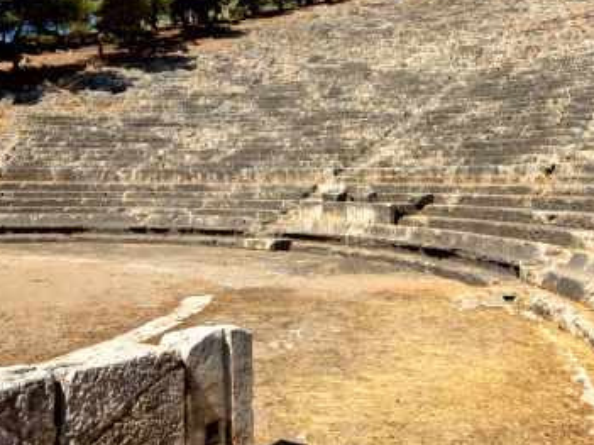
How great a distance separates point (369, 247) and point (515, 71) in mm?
9473

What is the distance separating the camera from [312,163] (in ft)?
57.4

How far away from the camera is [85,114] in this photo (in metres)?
22.6

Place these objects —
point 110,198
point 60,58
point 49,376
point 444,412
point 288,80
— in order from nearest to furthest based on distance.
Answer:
1. point 49,376
2. point 444,412
3. point 110,198
4. point 288,80
5. point 60,58

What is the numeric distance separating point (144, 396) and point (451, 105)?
1687cm

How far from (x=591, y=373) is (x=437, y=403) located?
1.60 m

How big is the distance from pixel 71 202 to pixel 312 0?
2847cm

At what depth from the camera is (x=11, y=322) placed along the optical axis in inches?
287

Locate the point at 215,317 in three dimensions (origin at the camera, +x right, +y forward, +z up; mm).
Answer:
(-891, 7537, -1059)

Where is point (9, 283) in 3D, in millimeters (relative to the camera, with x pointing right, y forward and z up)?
(-4118, 9891, -873)

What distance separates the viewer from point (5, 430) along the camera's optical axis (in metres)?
2.43

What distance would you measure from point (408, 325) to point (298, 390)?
7.75 feet

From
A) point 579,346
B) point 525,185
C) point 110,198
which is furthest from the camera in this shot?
point 110,198

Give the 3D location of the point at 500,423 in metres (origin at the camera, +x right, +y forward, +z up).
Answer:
(1.36, 4.35, -1.34)

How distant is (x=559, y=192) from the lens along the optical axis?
11383mm

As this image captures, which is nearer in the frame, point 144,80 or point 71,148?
point 71,148

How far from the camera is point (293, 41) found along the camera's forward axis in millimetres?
29205

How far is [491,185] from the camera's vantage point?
13472mm

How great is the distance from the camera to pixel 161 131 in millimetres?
21091

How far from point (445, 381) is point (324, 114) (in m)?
16.0

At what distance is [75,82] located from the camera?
26.1m

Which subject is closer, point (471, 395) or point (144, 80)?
point (471, 395)

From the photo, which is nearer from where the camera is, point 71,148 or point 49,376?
point 49,376
